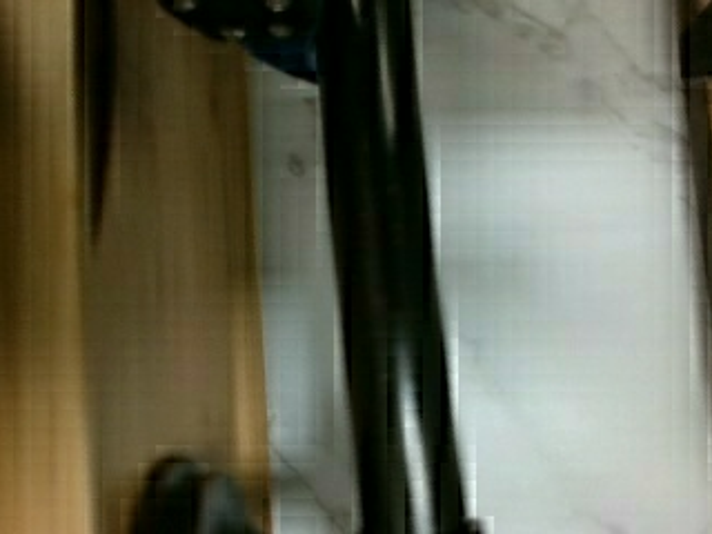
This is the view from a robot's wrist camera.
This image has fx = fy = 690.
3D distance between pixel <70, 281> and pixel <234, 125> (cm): 12.4
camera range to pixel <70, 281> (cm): 9.4
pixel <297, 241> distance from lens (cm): 22.7
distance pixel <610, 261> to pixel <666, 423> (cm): 5.3
